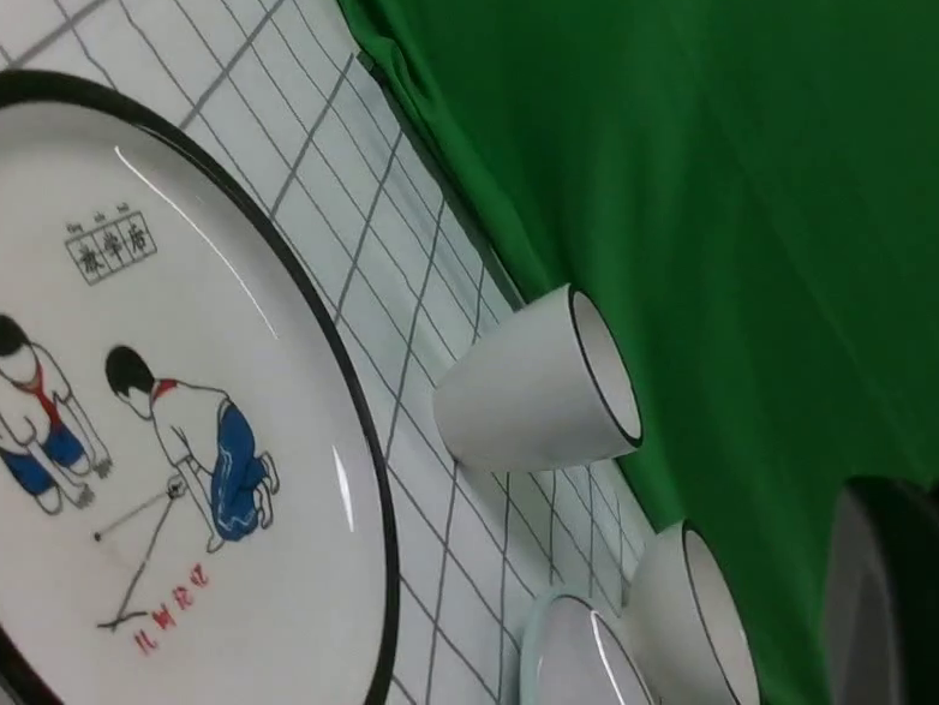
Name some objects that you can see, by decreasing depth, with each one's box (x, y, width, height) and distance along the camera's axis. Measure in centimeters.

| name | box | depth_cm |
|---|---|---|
| white cup | [624, 521, 137, 184] | 55.8 |
| white plate | [520, 590, 133, 115] | 48.2 |
| white cup | [433, 285, 209, 186] | 44.0 |

